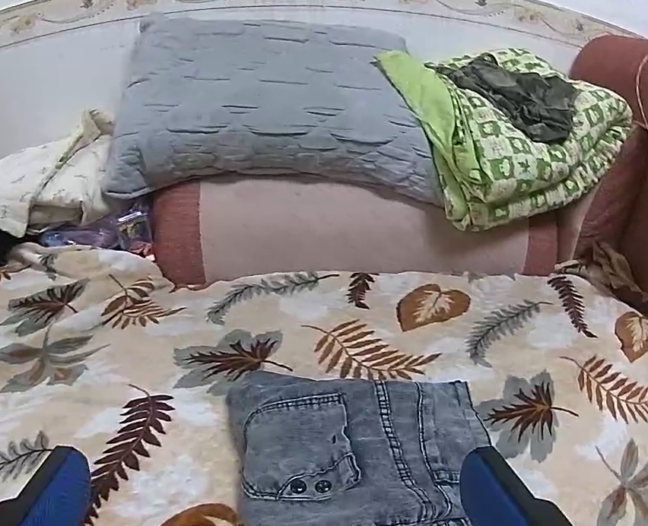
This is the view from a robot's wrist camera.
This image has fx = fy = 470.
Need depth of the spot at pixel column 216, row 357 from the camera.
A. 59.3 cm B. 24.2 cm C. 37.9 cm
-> A
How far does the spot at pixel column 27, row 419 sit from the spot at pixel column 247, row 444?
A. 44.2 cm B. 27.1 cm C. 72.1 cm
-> B
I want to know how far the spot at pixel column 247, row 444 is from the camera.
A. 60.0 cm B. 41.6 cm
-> B
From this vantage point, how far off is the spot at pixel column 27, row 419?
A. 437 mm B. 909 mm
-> A
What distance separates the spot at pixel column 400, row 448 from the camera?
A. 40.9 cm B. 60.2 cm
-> A
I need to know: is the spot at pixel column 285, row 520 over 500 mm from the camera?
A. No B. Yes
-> A
